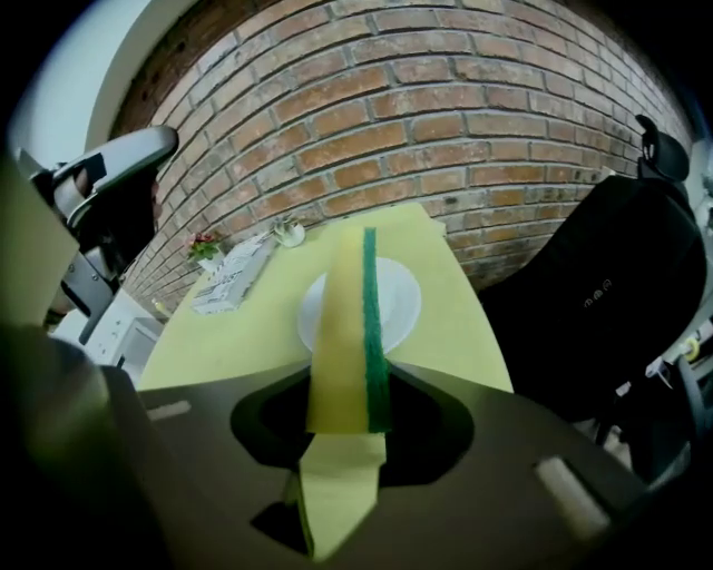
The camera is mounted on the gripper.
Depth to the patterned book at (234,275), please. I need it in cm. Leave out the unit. 31.3
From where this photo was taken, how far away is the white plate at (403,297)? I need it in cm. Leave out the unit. 18.6
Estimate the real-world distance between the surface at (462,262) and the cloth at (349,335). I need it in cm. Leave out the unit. 52.7
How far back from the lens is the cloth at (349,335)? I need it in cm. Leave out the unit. 9.4
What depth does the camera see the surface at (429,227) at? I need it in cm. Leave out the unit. 28.1
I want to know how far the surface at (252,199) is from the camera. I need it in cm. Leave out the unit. 37.8
